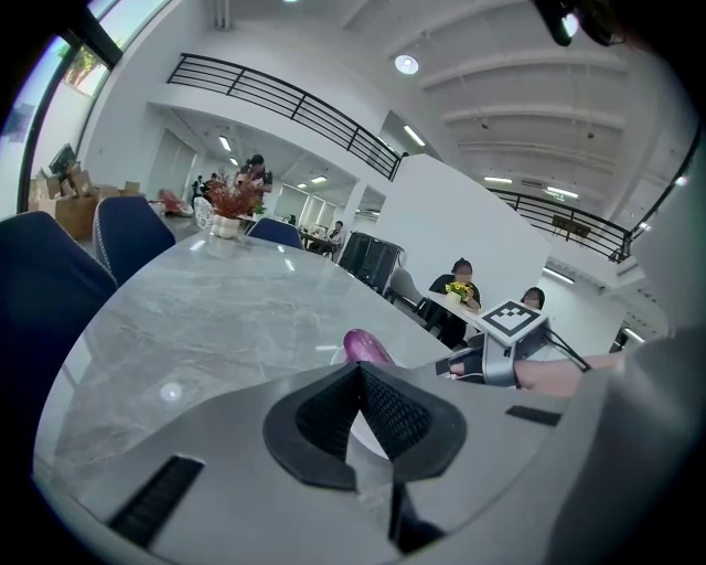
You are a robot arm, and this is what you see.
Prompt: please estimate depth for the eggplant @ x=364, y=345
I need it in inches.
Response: 8.5 in

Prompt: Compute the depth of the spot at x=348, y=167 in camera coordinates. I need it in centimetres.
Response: 361.4 cm

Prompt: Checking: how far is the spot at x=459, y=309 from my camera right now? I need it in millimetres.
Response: 984 mm

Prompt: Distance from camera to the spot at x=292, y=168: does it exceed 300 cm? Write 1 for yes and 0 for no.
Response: 1

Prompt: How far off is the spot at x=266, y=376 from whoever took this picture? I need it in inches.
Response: 6.3 in

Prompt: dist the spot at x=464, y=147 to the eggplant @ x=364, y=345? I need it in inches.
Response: 321.3 in

